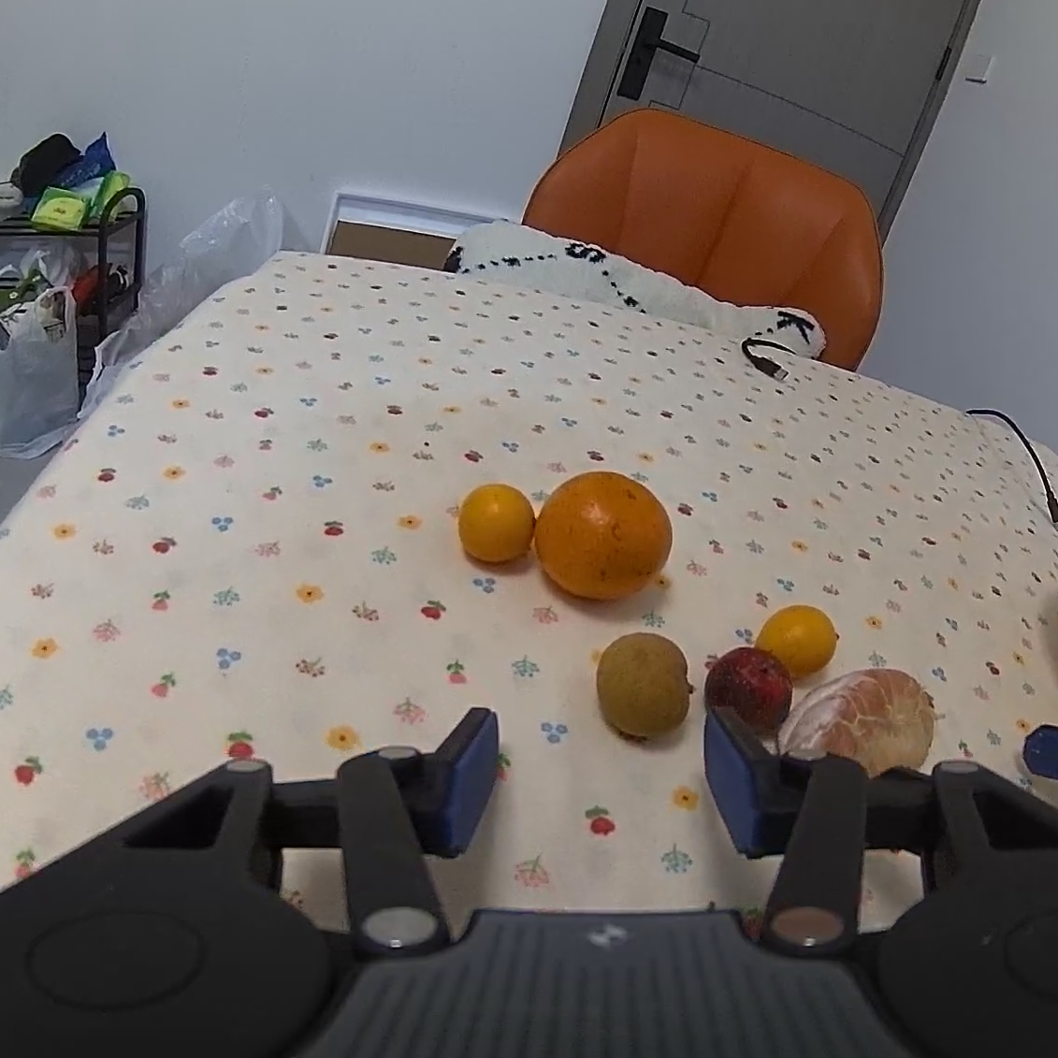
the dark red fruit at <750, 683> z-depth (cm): 19.3
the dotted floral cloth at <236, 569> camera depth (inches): 7.4
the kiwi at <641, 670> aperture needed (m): 0.024
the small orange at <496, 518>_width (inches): 1.0
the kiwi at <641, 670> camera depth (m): 0.179
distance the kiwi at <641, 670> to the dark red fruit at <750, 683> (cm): 3.6
